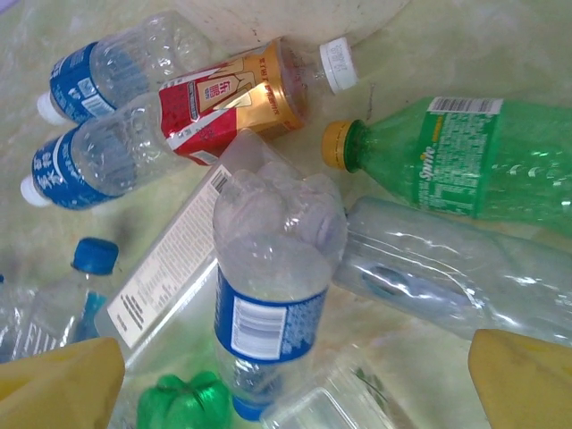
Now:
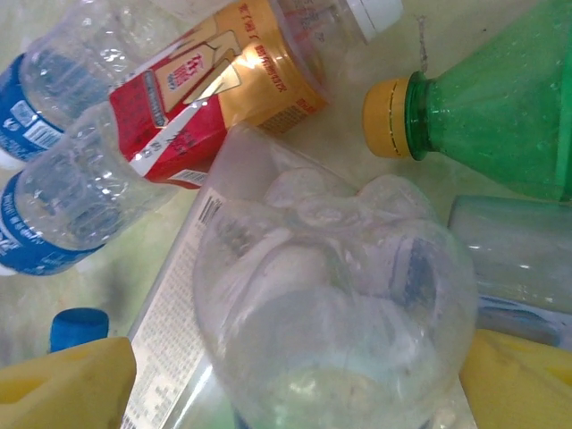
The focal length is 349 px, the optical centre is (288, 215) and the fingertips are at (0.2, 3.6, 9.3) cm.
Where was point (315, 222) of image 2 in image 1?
[279, 187]
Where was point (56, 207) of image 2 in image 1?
[103, 159]
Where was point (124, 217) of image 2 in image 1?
[149, 176]
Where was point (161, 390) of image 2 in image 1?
[165, 286]
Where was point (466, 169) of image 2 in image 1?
[377, 183]
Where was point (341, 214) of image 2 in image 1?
[293, 186]
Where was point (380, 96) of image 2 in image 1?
[334, 130]
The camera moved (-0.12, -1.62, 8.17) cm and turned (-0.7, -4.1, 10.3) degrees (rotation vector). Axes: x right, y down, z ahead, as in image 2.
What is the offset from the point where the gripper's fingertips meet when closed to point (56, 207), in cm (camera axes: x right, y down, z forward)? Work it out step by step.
In image 1: (103, 159)
Lens distortion: small
Without the rotation = (103, 159) rotated by (0.7, 4.1, -10.3) degrees = (126, 187)
Shift in x = 126 − 56 = 70 px
Pixels from centre = 126 − 288 = -162 px
Depth = (focal length × move right − pixels from centre × move ahead) ÷ shift = (349 × (-0.12) − (-162) × 8.17) ÷ 70 = (-41.88 − (-1323.54)) ÷ 70 = 1281.66 ÷ 70 = 18.3 cm
Right of the camera = (x − centre x) × depth ÷ focal length = (56 − 288) × 18.3 ÷ 349 = -12.2 cm
Down from the camera = (y − centre y) × depth ÷ focal length = (207 − 215) × 18.3 ÷ 349 = -0.4 cm
From the fingertips = (right, down, depth) − fingertips = (-12.2, -0.4, 18.3) − (0.2, 3.6, 9.3) = (-12.4, -4.0, 9.0) cm
Between the fingers? no
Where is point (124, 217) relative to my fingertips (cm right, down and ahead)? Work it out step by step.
In image 1: (149, 176)
Lens distortion: small
Without the rotation = (149, 176) rotated by (0.7, 4.1, -10.3) degrees = (172, 195)
Shift in x = 172 − 124 = 48 px
Pixels from centre = 172 − 288 = -116 px
Depth = (focal length × move right − pixels from centre × move ahead) ÷ shift = (349 × (-0.12) − (-116) × 8.17) ÷ 48 = (-41.88 − (-947.72)) ÷ 48 = 905.84 ÷ 48 = 18.9 cm
Right of the camera = (x − centre x) × depth ÷ focal length = (124 − 288) × 18.9 ÷ 349 = -8.9 cm
Down from the camera = (y − centre y) × depth ÷ focal length = (217 − 215) × 18.9 ÷ 349 = 0.1 cm
From the fingertips = (right, down, depth) − fingertips = (-8.9, 0.1, 18.9) − (0.2, 3.6, 9.3) = (-9.1, -3.5, 9.6) cm
Between the fingers? no
